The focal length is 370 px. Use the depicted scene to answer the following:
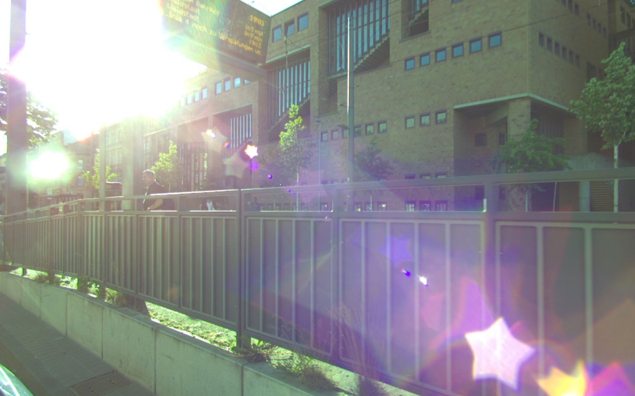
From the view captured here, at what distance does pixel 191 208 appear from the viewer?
2.49 m

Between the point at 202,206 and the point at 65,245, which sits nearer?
the point at 202,206

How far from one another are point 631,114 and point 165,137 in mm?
52066

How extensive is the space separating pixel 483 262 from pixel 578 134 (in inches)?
1007

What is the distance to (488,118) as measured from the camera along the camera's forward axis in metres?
28.0

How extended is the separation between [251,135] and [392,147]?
1729cm

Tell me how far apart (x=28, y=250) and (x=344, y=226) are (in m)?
13.0

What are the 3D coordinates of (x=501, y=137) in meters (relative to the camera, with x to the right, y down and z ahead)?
(14.17, -4.54, 29.27)

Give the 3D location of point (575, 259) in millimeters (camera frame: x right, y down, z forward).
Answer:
(6333, 1481, 9348)

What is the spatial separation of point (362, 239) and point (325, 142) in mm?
21520

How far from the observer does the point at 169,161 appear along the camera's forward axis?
25.1 metres

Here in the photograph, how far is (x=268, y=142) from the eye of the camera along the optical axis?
41.0 m

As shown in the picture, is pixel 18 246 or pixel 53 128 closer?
pixel 18 246

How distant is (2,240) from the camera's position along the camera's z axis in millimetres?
6440

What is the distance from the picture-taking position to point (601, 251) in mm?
9068

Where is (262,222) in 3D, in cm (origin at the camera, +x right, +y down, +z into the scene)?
(-305, 130, 2049)

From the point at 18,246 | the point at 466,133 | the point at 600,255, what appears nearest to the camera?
the point at 18,246

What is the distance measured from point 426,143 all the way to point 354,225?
13.9 m

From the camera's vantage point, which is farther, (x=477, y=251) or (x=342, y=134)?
(x=342, y=134)

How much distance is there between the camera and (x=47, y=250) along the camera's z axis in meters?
4.74

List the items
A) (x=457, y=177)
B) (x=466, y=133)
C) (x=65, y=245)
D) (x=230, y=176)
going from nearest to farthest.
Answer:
(x=65, y=245)
(x=457, y=177)
(x=466, y=133)
(x=230, y=176)

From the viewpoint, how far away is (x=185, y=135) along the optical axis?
51.5 m

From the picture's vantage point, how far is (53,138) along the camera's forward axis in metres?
10.5
